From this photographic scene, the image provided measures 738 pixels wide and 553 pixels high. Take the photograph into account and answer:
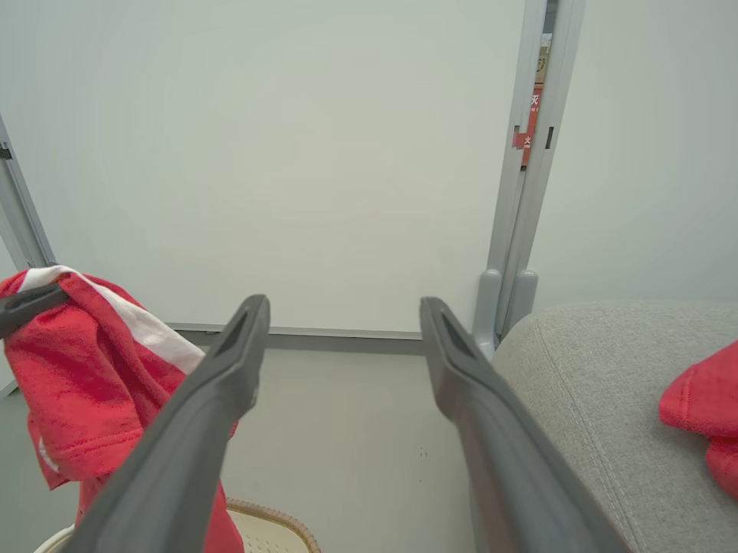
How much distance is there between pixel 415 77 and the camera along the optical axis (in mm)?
613

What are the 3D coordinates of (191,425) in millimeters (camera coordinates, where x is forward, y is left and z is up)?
(66, 33, -27)

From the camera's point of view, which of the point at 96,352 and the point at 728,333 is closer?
the point at 96,352

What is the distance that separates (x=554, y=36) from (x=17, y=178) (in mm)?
1018

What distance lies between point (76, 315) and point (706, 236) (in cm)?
91.7

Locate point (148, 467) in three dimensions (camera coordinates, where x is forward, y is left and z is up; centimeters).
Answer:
(5.7, 3.5, -3.1)

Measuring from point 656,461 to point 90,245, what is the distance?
0.966 m

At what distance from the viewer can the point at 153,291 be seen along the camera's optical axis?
0.813 m

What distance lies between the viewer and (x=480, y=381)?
0.082 metres

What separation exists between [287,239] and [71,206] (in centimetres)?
46.7

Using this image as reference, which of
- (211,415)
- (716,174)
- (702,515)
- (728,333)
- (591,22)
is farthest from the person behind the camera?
(716,174)

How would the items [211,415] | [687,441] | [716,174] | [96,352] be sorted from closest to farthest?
[211,415], [96,352], [687,441], [716,174]

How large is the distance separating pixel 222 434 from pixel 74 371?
13.6cm

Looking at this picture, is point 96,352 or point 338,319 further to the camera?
point 338,319

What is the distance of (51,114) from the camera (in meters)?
0.640

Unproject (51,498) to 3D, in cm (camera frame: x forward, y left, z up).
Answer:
(55.1, 51.7, -36.6)

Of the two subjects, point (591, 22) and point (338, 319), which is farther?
point (338, 319)

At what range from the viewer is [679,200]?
68.1 centimetres

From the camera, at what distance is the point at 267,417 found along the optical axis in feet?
2.341

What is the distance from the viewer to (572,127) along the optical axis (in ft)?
2.093

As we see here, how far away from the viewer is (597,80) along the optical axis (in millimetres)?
606

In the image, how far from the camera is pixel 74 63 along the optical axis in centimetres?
60.1

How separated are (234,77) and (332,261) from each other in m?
0.374
